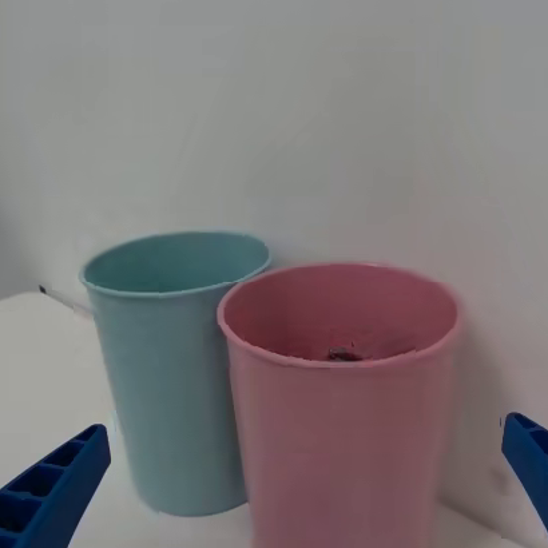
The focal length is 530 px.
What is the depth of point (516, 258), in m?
0.363
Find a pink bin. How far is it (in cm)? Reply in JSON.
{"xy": [341, 485], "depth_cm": 32.3}
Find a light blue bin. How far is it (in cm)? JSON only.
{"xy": [165, 354], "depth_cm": 40.1}
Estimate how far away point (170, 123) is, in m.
0.560
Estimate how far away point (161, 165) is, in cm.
59.4
